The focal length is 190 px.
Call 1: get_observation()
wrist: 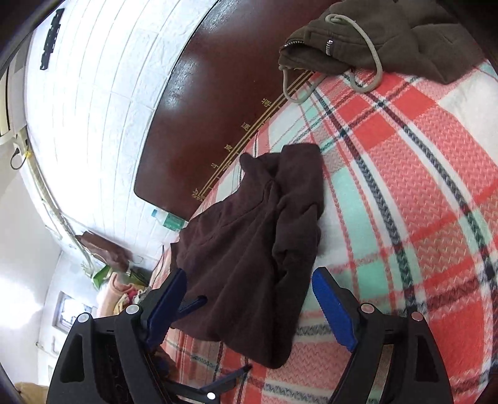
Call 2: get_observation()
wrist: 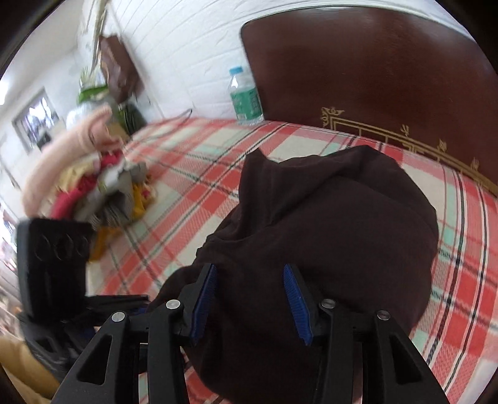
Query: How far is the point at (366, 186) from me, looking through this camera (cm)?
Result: 14.9 cm
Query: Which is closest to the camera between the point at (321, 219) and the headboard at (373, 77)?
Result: the point at (321, 219)
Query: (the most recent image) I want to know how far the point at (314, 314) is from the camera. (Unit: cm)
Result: 7.0 cm
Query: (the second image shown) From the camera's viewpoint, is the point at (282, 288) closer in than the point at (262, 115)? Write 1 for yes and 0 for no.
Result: 1
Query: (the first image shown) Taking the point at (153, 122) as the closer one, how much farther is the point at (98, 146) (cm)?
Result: 6.4 cm
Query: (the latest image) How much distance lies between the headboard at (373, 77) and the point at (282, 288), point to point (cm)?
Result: 32.3 cm
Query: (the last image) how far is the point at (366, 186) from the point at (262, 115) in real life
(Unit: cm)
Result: 36.1 cm
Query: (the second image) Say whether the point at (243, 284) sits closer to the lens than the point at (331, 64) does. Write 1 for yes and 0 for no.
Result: 1
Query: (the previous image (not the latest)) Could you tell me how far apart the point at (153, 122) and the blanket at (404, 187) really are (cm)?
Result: 52.1 cm
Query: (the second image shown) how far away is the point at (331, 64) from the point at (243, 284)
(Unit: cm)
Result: 35.0 cm
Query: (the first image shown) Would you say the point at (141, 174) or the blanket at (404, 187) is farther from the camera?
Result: the point at (141, 174)
